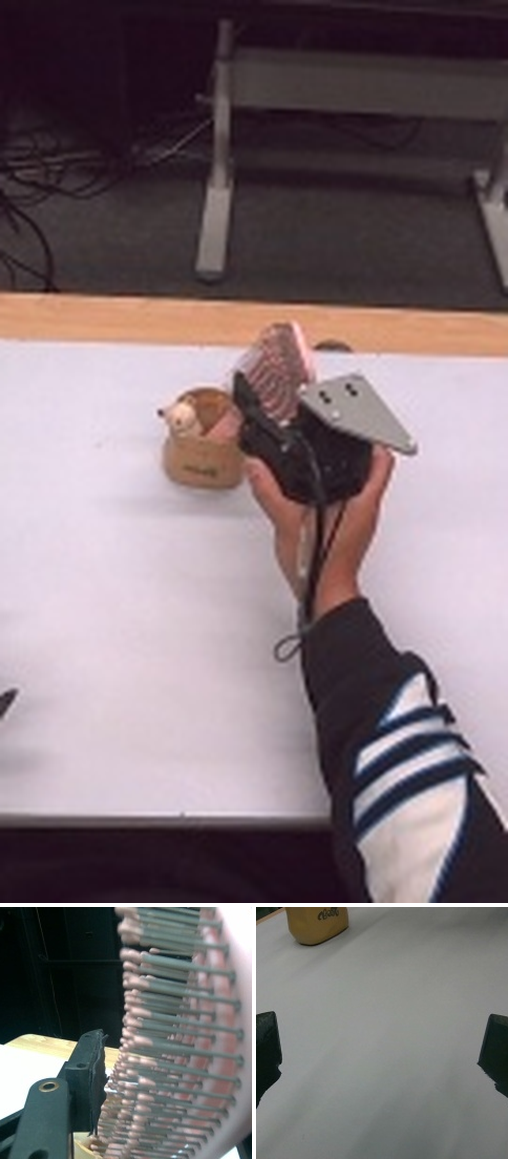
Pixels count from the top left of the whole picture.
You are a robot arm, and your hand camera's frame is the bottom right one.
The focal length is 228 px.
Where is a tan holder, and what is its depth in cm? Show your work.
Location: (316, 924)
Endpoints: (289, 926), (347, 926)
Size in the image = 347 − 289 = 58 px
Real size ≈ 7.9 cm
Distance from the camera = focal length × real size / size in the image = 228 × 7.9 / 58 = 31.1 cm
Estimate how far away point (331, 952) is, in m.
0.285
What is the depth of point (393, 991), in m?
0.209
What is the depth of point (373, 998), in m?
0.207
